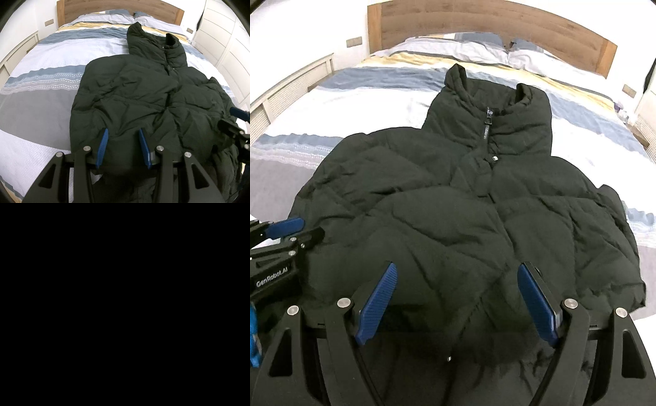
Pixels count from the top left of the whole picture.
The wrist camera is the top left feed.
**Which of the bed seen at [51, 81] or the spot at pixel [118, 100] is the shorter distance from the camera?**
The spot at pixel [118, 100].

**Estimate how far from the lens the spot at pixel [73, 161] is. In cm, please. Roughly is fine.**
Roughly 6 cm.

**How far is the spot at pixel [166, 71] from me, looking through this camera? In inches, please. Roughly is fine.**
Roughly 10 in.

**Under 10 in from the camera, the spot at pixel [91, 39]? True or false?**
False.

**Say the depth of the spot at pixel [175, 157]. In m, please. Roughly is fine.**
Roughly 0.07 m.

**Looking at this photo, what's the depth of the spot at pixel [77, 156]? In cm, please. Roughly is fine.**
Roughly 6 cm.

